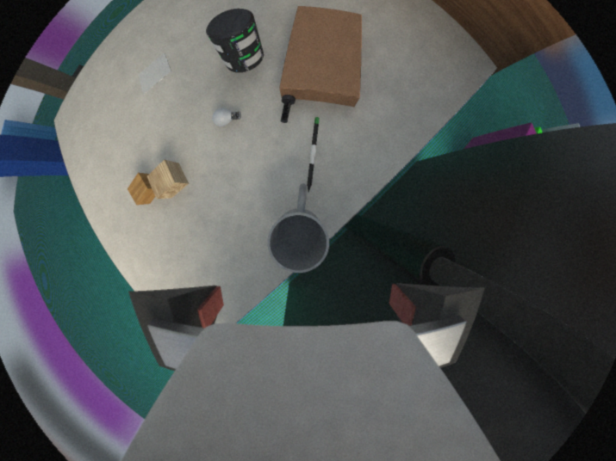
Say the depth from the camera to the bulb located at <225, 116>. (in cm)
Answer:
27.4 cm
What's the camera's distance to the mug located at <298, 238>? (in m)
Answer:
0.332 m
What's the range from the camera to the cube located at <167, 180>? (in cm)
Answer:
26.9 cm
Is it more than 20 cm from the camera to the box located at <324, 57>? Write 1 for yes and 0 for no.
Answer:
1
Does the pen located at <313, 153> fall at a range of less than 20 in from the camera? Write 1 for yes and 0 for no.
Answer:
1
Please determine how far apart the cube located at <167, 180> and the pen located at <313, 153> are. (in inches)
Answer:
9.3 in
